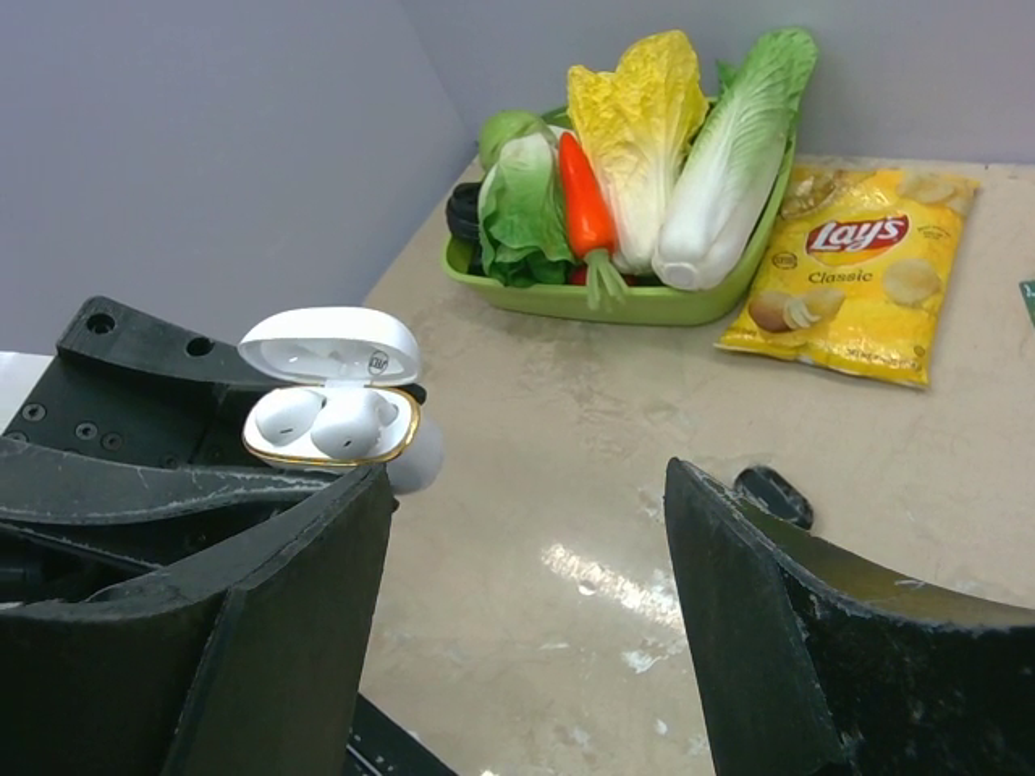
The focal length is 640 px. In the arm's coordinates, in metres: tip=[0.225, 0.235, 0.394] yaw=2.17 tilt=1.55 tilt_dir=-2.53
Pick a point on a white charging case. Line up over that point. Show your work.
White charging case: pixel (321, 348)
Where the gripper would land: (743, 747)
Error right in the image ≈ -0.046 m
Error up in the image ≈ 0.034 m
Image right, in the arm's axes = (cos(yaw), sin(yaw)) = (cos(2.17), sin(2.17)) = (-0.564, 0.826)
Image up, in the arm's axes = (-sin(yaw), cos(yaw)) = (-0.826, -0.564)
Move = error right * image right + error up * image up = -0.046 * (-0.564, 0.826) + 0.034 * (-0.826, -0.564) = (-0.002, -0.057) m
Target = tip + move = (0.225, 0.235) + (-0.002, -0.057) = (0.223, 0.178) m
Length of the move = sqrt((-0.002)^2 + (-0.057)^2) = 0.057 m
Lined up to begin with (within 0.02 m)? 0.057 >= 0.02, so no
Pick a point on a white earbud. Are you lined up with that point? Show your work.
White earbud: pixel (285, 413)
Where the gripper would land: (743, 747)
Error right in the image ≈ -0.059 m
Error up in the image ≈ 0.021 m
Image right, in the arm's axes = (cos(yaw), sin(yaw)) = (cos(2.17), sin(2.17)) = (-0.564, 0.826)
Image up, in the arm's axes = (-sin(yaw), cos(yaw)) = (-0.826, -0.564)
Move = error right * image right + error up * image up = -0.059 * (-0.564, 0.826) + 0.021 * (-0.826, -0.564) = (0.016, -0.061) m
Target = tip + move = (0.225, 0.235) + (0.016, -0.061) = (0.241, 0.174) m
Length of the move = sqrt(0.016^2 + (-0.061)^2) = 0.063 m
Lined up (within 0.02 m)? 0.063 >= 0.02, so no
